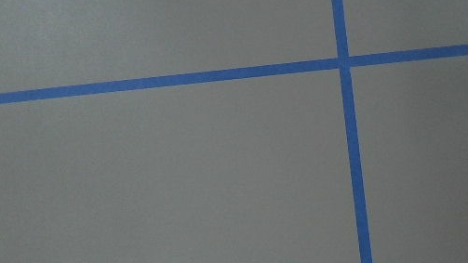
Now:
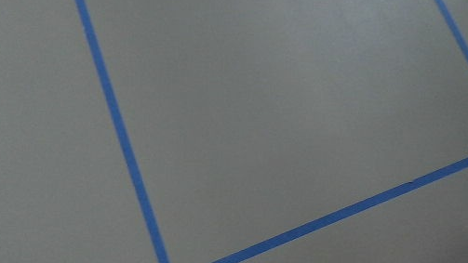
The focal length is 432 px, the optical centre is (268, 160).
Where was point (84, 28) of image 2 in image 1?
out of view
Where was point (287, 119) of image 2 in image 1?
out of view
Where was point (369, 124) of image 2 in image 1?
out of view
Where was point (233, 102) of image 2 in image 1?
out of view
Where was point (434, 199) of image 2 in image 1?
out of view
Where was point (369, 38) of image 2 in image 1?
out of view
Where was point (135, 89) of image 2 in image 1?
out of view
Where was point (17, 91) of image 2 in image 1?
out of view
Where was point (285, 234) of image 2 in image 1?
out of view
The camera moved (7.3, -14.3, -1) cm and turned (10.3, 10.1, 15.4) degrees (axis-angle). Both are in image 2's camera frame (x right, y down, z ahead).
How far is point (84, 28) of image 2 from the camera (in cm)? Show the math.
Match in image 1: out of view, so can't triangulate
Depth ≈ 48.5 cm
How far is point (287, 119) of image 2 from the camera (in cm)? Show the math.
Match in image 1: out of view, so can't triangulate
Depth ≈ 47.7 cm
